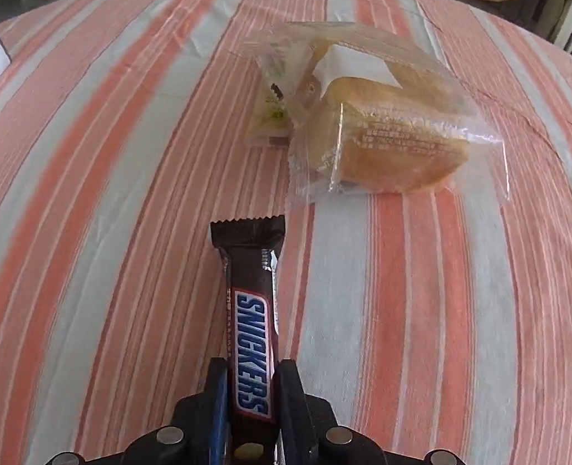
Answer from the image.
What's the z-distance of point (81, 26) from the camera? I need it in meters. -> around 0.285 meters
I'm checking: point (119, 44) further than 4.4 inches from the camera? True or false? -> true
